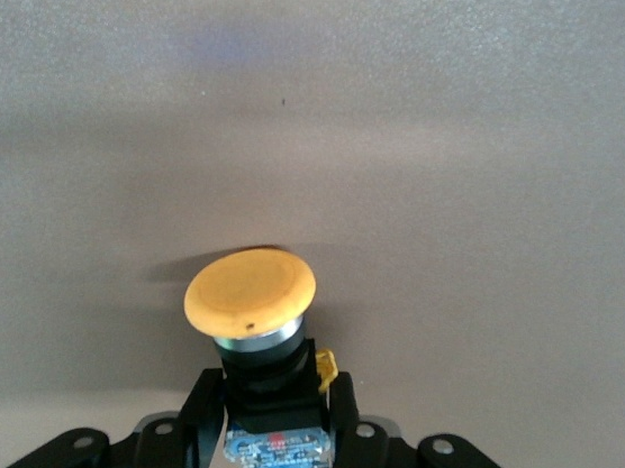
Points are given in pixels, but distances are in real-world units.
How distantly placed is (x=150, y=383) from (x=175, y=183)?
83 millimetres

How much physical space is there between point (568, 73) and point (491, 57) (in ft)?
0.079

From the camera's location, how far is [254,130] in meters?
0.128

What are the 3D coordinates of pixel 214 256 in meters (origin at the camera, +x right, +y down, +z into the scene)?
(-0.033, 0.008, 0.144)

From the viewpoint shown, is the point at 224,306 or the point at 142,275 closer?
the point at 224,306

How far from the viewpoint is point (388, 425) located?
179mm

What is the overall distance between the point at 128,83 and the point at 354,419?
4.48 inches

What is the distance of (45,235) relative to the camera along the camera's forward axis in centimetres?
13.6

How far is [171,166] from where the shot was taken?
0.130 m

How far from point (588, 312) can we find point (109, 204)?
17.7 centimetres

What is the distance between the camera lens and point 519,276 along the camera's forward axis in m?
0.158

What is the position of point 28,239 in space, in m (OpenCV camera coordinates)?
(-0.091, 0.002, 0.136)

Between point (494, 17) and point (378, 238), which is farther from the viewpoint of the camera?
point (378, 238)

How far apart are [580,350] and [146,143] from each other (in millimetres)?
181

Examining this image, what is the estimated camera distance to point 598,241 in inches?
6.08

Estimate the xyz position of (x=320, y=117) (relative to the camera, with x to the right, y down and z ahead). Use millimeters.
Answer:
(2, -34, 128)

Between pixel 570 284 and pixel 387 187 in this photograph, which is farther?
pixel 570 284

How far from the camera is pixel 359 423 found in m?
0.120

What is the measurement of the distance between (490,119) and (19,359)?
18.2cm

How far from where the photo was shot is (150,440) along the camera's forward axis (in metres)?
0.109

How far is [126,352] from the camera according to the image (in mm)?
158
